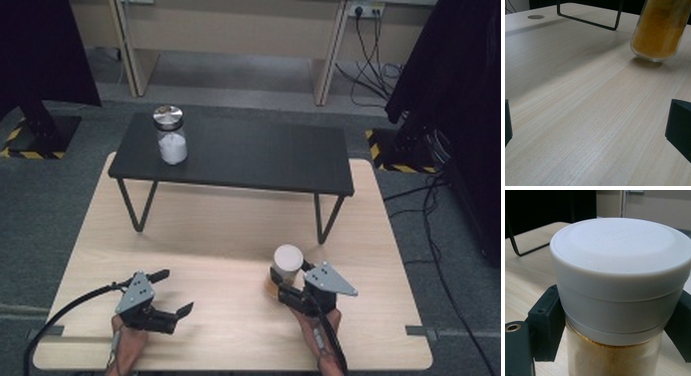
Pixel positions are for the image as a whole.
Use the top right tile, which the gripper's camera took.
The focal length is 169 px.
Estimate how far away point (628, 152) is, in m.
0.16
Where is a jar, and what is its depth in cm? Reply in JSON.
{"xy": [659, 31], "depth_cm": 25.9}
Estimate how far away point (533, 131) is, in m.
0.18
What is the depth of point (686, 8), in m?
0.24
